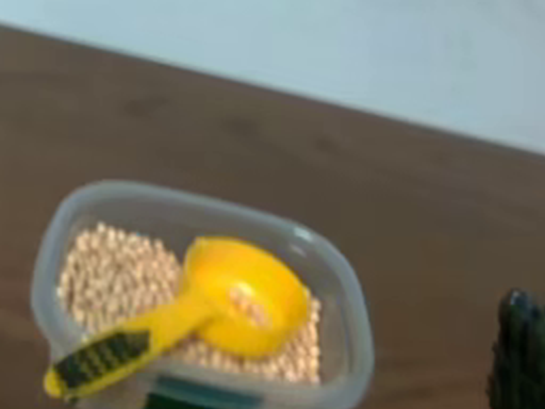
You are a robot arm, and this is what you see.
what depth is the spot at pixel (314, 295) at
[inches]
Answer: That's 15.2 inches.
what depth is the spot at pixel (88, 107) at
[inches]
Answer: That's 21.2 inches.
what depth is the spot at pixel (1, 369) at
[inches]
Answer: That's 13.2 inches.
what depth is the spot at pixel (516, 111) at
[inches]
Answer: That's 28.9 inches.
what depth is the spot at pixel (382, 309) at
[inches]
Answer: That's 19.0 inches.
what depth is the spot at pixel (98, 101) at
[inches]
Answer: That's 21.7 inches.
